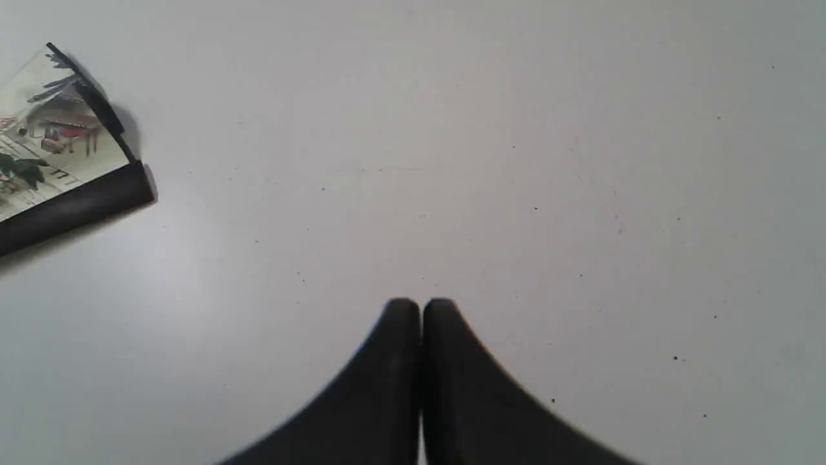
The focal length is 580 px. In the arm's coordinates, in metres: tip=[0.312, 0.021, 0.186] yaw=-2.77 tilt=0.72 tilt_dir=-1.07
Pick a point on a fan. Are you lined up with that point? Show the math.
Fan: pixel (57, 162)
Going straight down, the gripper lands at: (455, 397)
Error right in the picture ≈ -0.257 m
Error up in the picture ≈ 0.146 m
Picture right, in the arm's axes = (cos(yaw), sin(yaw)) = (cos(-2.77), sin(-2.77)) = (-0.932, -0.363)
Picture up, in the arm's axes = (-sin(yaw), cos(yaw)) = (0.363, -0.932)
Move = error right × picture right + error up × picture up = -0.257 × (-0.932, -0.363) + 0.146 × (0.363, -0.932) = (0.293, -0.043) m
Target = tip + move = (0.312, 0.021) + (0.293, -0.043) = (0.605, -0.022) m
Length of the move = √(0.293² + (-0.043)²) = 0.296 m
Lined up (within 0.02 m)? 0.296 ≥ 0.02, so no
